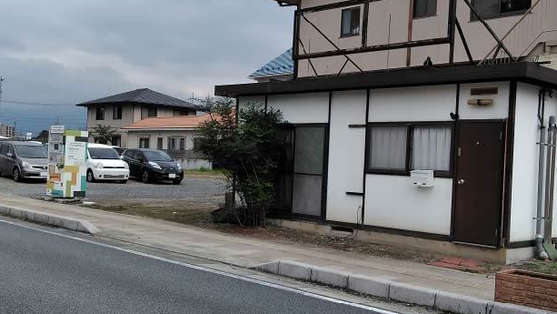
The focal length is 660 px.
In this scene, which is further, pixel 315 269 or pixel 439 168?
pixel 439 168

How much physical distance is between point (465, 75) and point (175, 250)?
5693mm

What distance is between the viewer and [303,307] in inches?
287

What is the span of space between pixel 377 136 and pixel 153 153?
19511mm

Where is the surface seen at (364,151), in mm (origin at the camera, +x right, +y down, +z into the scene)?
(1675, -105, 12765)

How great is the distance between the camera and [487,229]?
35.4ft

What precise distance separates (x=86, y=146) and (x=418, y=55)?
33.3 ft

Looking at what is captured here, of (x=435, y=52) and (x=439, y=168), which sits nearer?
(x=439, y=168)

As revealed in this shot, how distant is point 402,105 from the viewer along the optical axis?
12199 millimetres

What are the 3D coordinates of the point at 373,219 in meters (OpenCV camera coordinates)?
(1.81, 1.19, 12.49)

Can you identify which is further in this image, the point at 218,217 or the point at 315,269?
the point at 218,217

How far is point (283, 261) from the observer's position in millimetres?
9501

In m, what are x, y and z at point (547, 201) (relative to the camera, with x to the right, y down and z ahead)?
(4.71, 0.78, 11.51)

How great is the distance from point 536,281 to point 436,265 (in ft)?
11.2

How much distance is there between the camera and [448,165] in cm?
1143

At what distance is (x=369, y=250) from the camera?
11.7m

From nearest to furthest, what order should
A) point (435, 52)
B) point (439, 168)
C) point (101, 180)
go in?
1. point (439, 168)
2. point (435, 52)
3. point (101, 180)

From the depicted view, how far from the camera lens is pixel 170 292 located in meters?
7.66

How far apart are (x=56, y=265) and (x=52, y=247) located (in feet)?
6.26

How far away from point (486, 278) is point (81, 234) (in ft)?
25.5

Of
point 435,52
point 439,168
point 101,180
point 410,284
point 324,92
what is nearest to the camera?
point 410,284

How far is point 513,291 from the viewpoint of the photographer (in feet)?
23.5

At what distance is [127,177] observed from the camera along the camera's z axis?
93.0 ft
